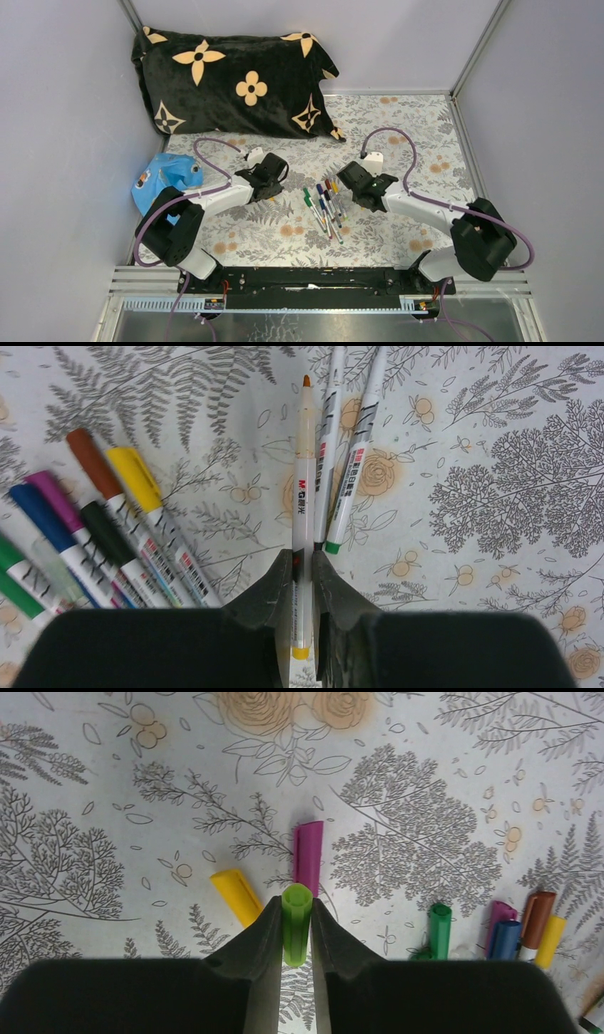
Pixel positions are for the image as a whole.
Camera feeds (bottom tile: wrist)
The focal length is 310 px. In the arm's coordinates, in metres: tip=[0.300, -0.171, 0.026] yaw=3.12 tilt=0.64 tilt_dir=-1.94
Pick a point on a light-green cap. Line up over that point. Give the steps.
Light-green cap: pixel (297, 924)
Going straight down, the gripper lands at: (289, 890)
Gap right in the picture ≈ -0.006 m (as if seen from straight overhead; perspective puts the point's pixel right of the landing spot)
Gap up in the picture ≈ 0.002 m
Picture right, in the arm's axes = (cos(yaw), sin(yaw)) = (cos(3.12), sin(3.12)) = (-1.000, 0.022)
Picture up, in the arm's axes = (-sin(yaw), cos(yaw)) = (-0.022, -1.000)
Move = gap right × picture right + gap up × picture up = -0.006 × (-1.000, 0.022) + 0.002 × (-0.022, -1.000) = (0.006, -0.002) m
Goal = tip + move = (0.300, -0.171) + (0.006, -0.002) = (0.306, -0.173) m
Length of the move = √(0.006² + (-0.002)²) = 0.006 m
Lined up before moving (within 0.02 m)? 0.006 < 0.02, so yes
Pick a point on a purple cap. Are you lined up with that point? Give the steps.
Purple cap: pixel (308, 858)
Going straight down, the gripper lands at: (289, 890)
Gap right in the picture ≈ 0.009 m
Gap up in the picture ≈ 0.020 m
Picture right, in the arm's axes = (cos(yaw), sin(yaw)) = (cos(3.12), sin(3.12)) = (-1.000, 0.022)
Picture up, in the arm's axes = (-sin(yaw), cos(yaw)) = (-0.022, -1.000)
Move = gap right × picture right + gap up × picture up = 0.009 × (-1.000, 0.022) + 0.020 × (-0.022, -1.000) = (-0.009, -0.020) m
Goal = tip + move = (0.300, -0.171) + (-0.009, -0.020) = (0.291, -0.191) m
Length of the move = √((-0.009)² + (-0.020)²) = 0.022 m
Lined up (within 0.02 m)? 0.022 ≥ 0.02, so no
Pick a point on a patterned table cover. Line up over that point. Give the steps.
Patterned table cover: pixel (107, 799)
Going straight down, the gripper lands at: (289, 890)
Gap right in the picture ≈ -0.083 m
Gap up in the picture ≈ 0.050 m
Picture right, in the arm's axes = (cos(yaw), sin(yaw)) = (cos(3.12), sin(3.12)) = (-1.000, 0.022)
Picture up, in the arm's axes = (-sin(yaw), cos(yaw)) = (-0.022, -1.000)
Move = gap right × picture right + gap up × picture up = -0.083 × (-1.000, 0.022) + 0.050 × (-0.022, -1.000) = (0.082, -0.052) m
Goal = tip + move = (0.300, -0.171) + (0.082, -0.052) = (0.382, -0.223) m
Length of the move = √(0.082² + (-0.052)²) = 0.097 m
Lined up before moving (within 0.02 m)? 0.097 ≥ 0.02, so no
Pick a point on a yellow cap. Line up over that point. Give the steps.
Yellow cap: pixel (237, 897)
Going straight down, the gripper lands at: (289, 890)
Gap right in the picture ≈ -0.028 m
Gap up in the picture ≈ 0.001 m
Picture right, in the arm's axes = (cos(yaw), sin(yaw)) = (cos(3.12), sin(3.12)) = (-1.000, 0.022)
Picture up, in the arm's axes = (-sin(yaw), cos(yaw)) = (-0.022, -1.000)
Move = gap right × picture right + gap up × picture up = -0.028 × (-1.000, 0.022) + 0.001 × (-0.022, -1.000) = (0.028, -0.002) m
Goal = tip + move = (0.300, -0.171) + (0.028, -0.002) = (0.328, -0.173) m
Length of the move = √(0.028² + (-0.002)²) = 0.028 m
Lined up before moving (within 0.02 m)? 0.028 ≥ 0.02, so no
